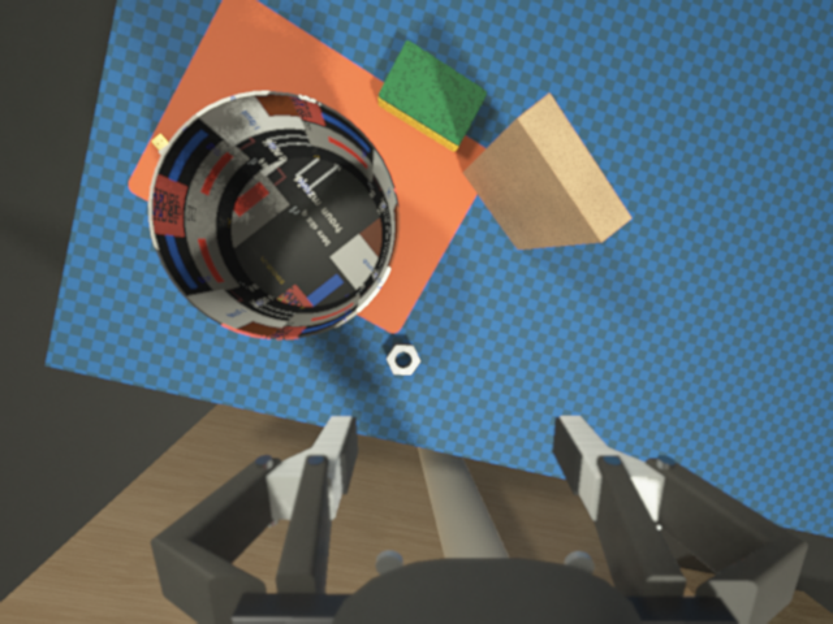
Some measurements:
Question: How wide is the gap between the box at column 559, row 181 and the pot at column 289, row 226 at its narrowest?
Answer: 9.2 centimeters

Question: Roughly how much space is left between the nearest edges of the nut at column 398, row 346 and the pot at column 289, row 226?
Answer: 7.0 centimeters

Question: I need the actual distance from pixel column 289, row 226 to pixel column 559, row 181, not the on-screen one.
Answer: 28.0 centimeters

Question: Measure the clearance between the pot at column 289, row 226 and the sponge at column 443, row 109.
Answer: 7.0 centimeters

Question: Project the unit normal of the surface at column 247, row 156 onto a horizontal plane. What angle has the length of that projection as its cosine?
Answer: 6 deg

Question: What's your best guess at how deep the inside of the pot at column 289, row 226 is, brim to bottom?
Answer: 14.1 centimeters

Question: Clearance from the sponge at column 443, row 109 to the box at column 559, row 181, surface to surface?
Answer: 2.4 centimeters

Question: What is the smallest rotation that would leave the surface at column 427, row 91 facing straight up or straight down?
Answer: 0 deg

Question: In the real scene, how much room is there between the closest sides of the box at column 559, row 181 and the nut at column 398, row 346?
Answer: 16.3 centimeters

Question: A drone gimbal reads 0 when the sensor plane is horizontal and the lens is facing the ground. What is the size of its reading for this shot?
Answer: 9 deg

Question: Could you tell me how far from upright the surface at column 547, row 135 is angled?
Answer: 90 deg

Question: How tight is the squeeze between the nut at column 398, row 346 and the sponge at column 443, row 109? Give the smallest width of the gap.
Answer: 21.9 centimeters

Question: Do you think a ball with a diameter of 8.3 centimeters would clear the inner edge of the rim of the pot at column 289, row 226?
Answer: yes

